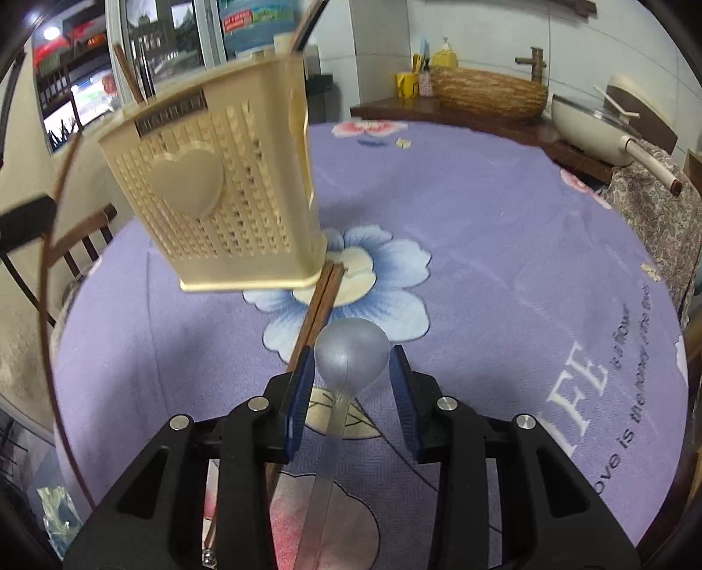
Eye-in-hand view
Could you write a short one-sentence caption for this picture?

A black gripper holds a translucent spoon over a purple floral tablecloth near a cream basket.

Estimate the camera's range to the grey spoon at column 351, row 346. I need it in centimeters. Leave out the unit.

12.1

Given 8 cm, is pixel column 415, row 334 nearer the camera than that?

no

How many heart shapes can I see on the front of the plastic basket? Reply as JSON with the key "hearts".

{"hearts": 1}

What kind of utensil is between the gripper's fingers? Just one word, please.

Spoon

